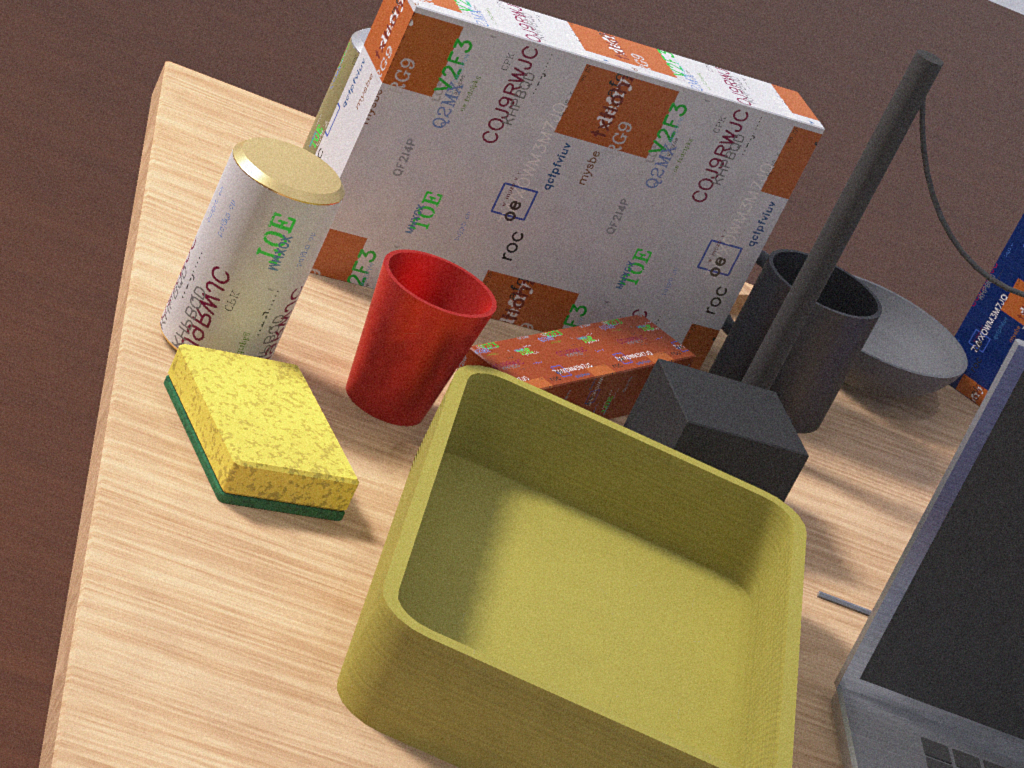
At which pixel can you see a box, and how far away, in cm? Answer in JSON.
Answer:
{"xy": [559, 167], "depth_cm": 183.5}

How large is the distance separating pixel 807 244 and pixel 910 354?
2633mm

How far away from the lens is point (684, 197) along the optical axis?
1.872 metres

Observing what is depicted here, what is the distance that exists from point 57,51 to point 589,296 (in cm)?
236.4

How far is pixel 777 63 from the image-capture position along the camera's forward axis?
5.444 meters

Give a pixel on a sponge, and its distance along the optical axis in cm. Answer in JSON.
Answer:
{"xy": [260, 433], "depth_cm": 157.1}

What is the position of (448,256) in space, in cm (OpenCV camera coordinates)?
(-3.9, -7.9, 184.9)

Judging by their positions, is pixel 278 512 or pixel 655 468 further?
pixel 655 468

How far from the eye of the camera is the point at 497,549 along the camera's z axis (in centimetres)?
162.3

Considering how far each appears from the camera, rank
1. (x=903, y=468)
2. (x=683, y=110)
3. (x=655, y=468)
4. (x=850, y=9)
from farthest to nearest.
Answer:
(x=850, y=9) > (x=903, y=468) > (x=683, y=110) > (x=655, y=468)

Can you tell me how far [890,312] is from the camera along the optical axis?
210.5 centimetres

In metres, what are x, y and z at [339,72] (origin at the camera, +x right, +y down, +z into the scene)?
(-0.107, -0.194, 1.861)

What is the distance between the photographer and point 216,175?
1895mm

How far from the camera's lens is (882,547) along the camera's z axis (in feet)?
6.030

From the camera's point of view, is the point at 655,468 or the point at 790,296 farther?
the point at 790,296

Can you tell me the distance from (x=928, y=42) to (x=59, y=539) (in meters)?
3.301

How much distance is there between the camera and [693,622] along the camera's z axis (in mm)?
1646

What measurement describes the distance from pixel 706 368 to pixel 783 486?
0.214m

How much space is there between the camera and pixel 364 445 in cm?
166.8
